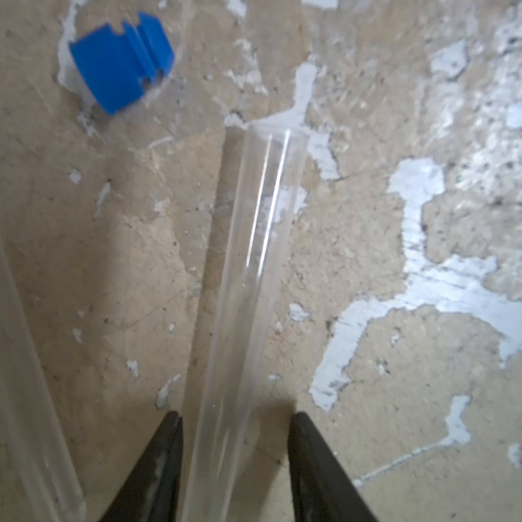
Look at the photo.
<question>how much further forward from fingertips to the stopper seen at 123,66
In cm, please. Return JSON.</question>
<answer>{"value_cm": 2.0}</answer>
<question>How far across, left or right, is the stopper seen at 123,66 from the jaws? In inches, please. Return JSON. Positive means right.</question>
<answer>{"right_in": -1.0}</answer>
